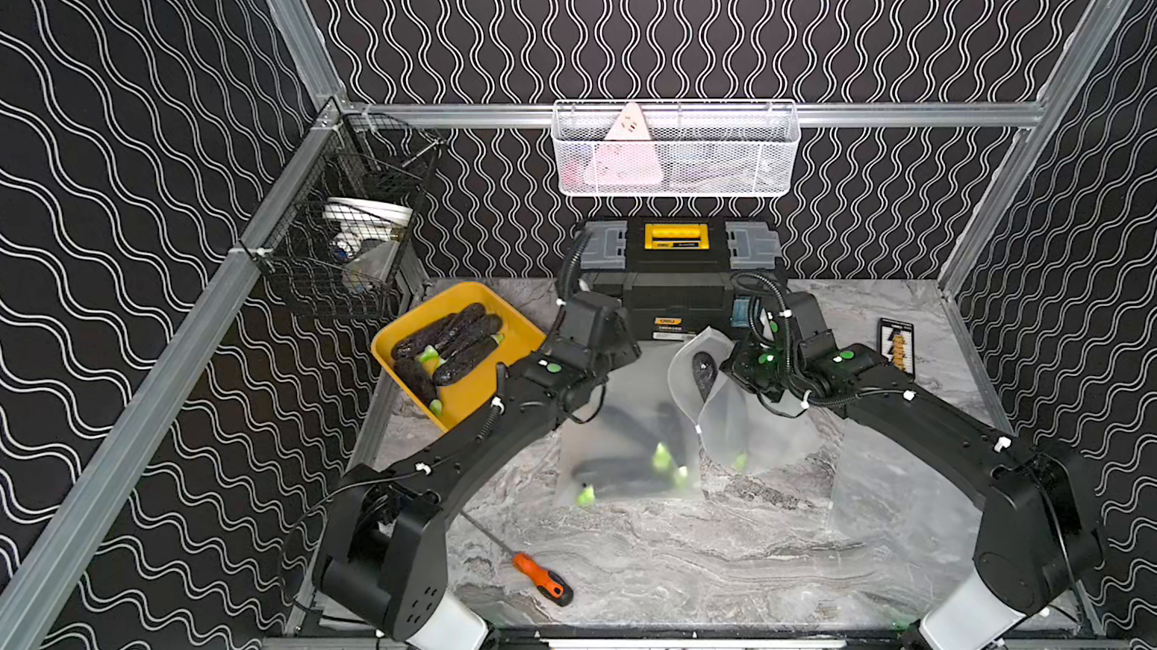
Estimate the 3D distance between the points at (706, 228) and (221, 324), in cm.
76.4
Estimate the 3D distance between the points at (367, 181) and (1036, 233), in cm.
116.9
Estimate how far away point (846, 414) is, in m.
0.630
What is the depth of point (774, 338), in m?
0.703
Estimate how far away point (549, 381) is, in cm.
60.9
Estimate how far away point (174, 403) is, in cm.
59.3
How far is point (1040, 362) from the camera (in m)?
0.970
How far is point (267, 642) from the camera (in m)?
0.792
